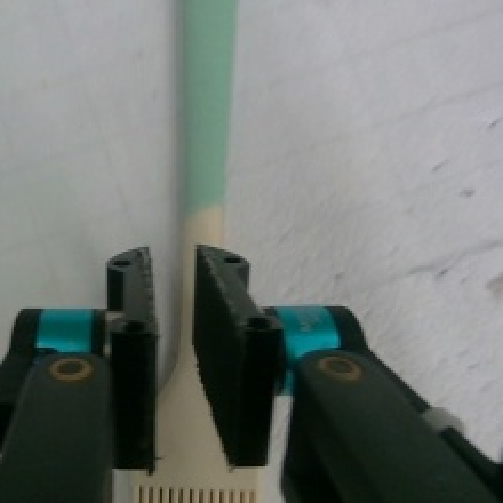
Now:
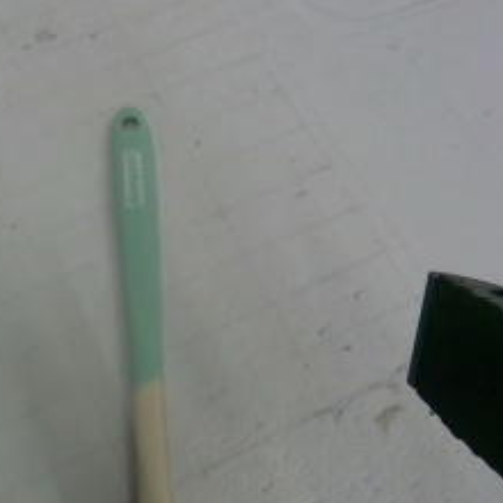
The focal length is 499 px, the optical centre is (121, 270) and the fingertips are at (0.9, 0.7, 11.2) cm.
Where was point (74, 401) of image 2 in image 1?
[108, 225]
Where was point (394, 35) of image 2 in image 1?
out of view
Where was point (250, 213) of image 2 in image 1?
[366, 1]
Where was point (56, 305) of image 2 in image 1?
[92, 103]
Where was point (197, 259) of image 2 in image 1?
[286, 57]
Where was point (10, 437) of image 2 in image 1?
[25, 262]
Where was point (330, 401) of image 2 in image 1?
[433, 256]
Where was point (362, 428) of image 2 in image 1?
[468, 294]
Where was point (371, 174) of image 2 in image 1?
out of view
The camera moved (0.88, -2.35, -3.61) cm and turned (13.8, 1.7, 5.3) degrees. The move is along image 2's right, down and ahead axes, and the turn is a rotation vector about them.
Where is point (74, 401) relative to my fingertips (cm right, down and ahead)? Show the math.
Same point in image 1: (108, 225)
Lens distortion: small
Without the rotation = (108, 225) rotated by (-13.8, -1.7, -5.3) degrees = (94, 348)
Shift in y = 348 - 401 = -53 px
Pixels from centre = 348 - 270 = 78 px
Depth = (focal length * move down - pixels from centre * move ahead) / shift = (499 * (-2.35) - 78 * (-3.61)) / (-53) = (-1172.65 - (-281.58)) / (-53) = -891.07 / (-53) = 16.8 cm
Right of the camera = (x - centre x) * depth / focal length = (74 - 121) * 16.8 / 499 = -1.6 cm
Down from the camera = (y - centre y) * depth / focal length = (401 - 270) * 16.8 / 499 = 4.4 cm
Offset = (right, down, depth) - fingertips = (-1.6, 4.4, 16.8) - (0.9, 0.7, 11.2) = (-2.5, 3.7, 5.6) cm
If I closed now, would that point be between the fingertips? no
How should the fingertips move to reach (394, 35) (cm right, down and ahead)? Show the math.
Same point in image 1: out of view, so can't triangulate
Depth ~ 21.2 cm
Right of the camera ~ 11.7 cm
Down from the camera ~ -10.1 cm
Offset = (right, down, depth) - fingertips = (11.7, -10.1, 21.2) - (0.9, 0.7, 11.2) = (10.8, -10.8, 10.0) cm
If I closed now, would that point be between the fingertips? no
